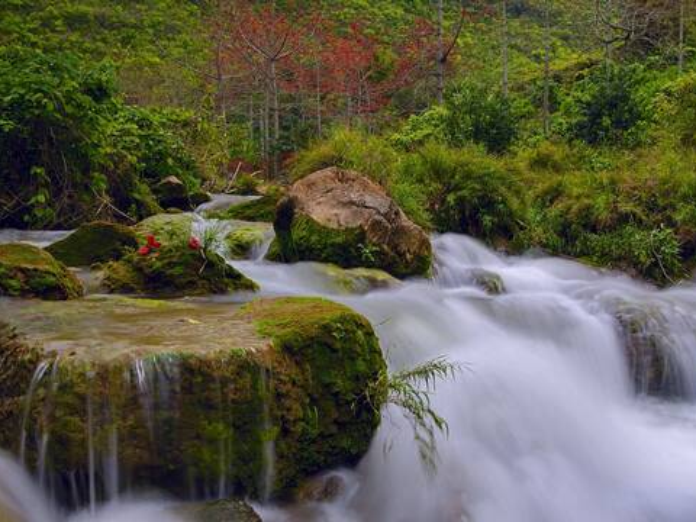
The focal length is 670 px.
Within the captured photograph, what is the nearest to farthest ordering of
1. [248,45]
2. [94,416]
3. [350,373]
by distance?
[94,416]
[350,373]
[248,45]

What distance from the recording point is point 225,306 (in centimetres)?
565

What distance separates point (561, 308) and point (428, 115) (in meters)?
11.8

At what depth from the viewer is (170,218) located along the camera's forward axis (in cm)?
960

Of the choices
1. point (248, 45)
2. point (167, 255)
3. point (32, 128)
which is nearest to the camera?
point (167, 255)

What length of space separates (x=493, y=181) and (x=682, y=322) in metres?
4.30

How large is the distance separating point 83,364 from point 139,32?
38.3 meters

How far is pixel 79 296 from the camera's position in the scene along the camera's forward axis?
19.8 ft

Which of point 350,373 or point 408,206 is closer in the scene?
point 350,373

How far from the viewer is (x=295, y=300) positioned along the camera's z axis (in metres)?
4.99

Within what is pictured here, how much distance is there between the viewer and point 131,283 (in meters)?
6.60

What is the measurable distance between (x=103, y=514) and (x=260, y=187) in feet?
45.0

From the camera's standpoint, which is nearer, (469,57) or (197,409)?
(197,409)

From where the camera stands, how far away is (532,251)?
10.6 m

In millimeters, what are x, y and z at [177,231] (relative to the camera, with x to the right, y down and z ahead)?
(-2185, -383, 8741)

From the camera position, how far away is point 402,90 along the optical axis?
31.2 meters

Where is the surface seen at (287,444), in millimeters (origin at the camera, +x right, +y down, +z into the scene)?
(-363, 1117, 4087)

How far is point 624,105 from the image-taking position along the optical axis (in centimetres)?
1519

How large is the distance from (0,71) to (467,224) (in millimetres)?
7406

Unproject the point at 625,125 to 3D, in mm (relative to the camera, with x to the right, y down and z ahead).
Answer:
(6500, -3177, 15207)

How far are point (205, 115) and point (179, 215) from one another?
8.97 metres

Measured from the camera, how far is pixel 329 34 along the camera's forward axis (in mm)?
33317

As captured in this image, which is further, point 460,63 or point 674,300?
point 460,63
